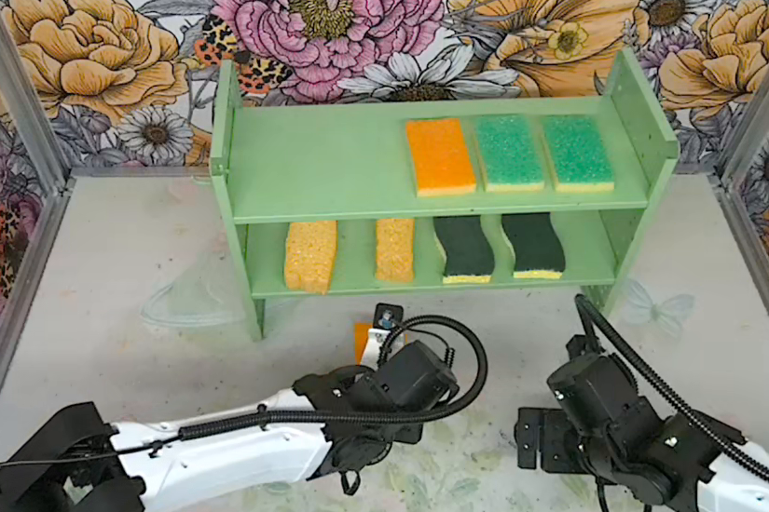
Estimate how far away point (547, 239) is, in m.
0.961
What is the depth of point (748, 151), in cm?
123.0
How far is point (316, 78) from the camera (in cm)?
114.6
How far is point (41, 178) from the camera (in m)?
1.247
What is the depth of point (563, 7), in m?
1.055
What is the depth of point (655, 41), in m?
1.101
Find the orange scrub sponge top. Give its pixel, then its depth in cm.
(443, 166), 84.2 cm
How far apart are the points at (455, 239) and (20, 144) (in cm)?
74.8
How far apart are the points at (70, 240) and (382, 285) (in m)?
0.551
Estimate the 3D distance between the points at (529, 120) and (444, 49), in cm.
26.1
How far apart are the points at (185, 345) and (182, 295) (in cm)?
9.6
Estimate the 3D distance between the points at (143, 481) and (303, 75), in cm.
80.4
